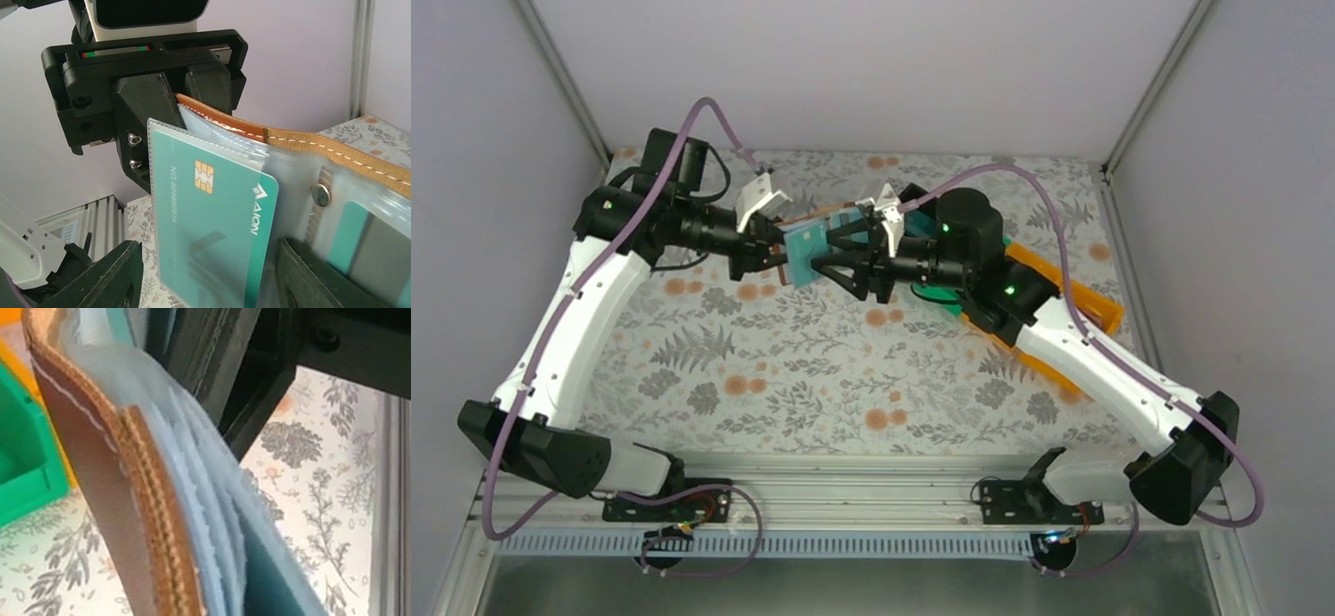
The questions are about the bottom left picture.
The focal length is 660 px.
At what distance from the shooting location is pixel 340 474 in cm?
61.7

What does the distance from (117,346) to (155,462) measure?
0.81 inches

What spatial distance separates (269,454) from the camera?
61.0cm

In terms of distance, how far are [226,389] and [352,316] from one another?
4.9 centimetres

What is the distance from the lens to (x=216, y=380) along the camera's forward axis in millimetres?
103

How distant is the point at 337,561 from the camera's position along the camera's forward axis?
55.3cm

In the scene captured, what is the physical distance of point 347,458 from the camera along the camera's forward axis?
0.63 meters

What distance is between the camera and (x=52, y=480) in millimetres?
490

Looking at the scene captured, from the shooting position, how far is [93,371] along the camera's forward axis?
8.5 cm

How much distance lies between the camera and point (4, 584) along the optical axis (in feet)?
1.55

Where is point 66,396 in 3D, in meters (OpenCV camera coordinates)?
(-0.018, -0.009, 0.087)

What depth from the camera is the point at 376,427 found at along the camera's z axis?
66.8cm

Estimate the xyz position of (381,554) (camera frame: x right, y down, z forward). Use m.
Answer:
(0.152, 0.080, 0.568)

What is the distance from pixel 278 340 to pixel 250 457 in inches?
18.36

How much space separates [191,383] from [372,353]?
0.06 meters

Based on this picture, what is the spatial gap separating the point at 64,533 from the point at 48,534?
0.01 metres

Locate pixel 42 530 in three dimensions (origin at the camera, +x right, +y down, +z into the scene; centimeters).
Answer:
(-12.6, 5.3, 50.7)
